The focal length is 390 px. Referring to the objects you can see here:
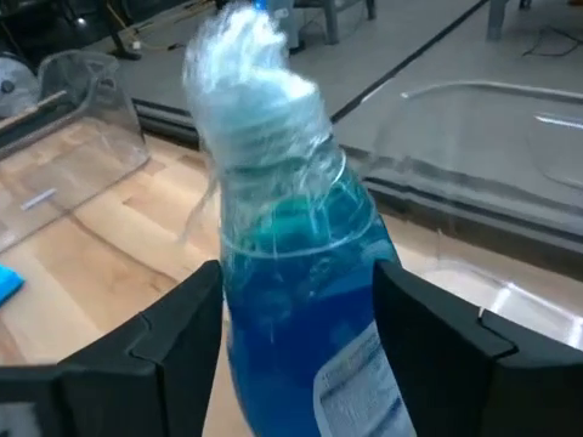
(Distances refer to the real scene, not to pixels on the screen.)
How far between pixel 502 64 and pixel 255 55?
2456 mm

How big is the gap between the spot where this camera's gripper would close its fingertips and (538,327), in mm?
148

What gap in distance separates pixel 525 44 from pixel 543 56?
198 millimetres

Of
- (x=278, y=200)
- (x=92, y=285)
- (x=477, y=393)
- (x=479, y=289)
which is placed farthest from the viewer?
(x=92, y=285)

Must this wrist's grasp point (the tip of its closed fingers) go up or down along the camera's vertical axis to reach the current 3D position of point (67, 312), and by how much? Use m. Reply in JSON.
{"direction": "down", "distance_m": 0.047}

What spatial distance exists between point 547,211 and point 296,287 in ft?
0.705

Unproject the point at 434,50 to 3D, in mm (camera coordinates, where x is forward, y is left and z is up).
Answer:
(2436, -864, 1023)

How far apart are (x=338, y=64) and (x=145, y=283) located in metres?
2.515

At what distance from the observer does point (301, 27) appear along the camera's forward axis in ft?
10.717

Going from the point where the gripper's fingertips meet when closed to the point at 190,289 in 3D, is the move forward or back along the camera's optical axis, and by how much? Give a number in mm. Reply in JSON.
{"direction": "back", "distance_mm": 25}

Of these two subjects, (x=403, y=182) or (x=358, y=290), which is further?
(x=403, y=182)

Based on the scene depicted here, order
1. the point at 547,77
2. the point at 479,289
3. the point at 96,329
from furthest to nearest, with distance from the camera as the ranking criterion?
the point at 547,77, the point at 96,329, the point at 479,289

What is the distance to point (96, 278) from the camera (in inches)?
11.04

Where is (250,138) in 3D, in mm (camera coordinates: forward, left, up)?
(94, 10, 19)

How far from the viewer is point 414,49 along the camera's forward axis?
248.2 cm

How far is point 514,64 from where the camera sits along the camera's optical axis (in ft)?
6.928

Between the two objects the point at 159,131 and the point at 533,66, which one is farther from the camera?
the point at 533,66

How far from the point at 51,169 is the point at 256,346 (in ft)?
1.383

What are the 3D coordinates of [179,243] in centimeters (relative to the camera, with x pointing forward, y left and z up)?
(29.2, 8.4, -1.9)

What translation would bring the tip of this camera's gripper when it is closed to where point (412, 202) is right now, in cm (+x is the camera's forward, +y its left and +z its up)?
(16.0, -7.6, 2.9)

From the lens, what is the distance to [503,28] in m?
2.484

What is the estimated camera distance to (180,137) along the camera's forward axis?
41.6 cm

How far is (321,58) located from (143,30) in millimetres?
2523

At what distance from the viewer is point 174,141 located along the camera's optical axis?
419 mm

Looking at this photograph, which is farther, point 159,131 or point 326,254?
point 159,131

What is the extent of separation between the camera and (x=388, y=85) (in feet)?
7.200

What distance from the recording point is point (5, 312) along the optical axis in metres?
0.271
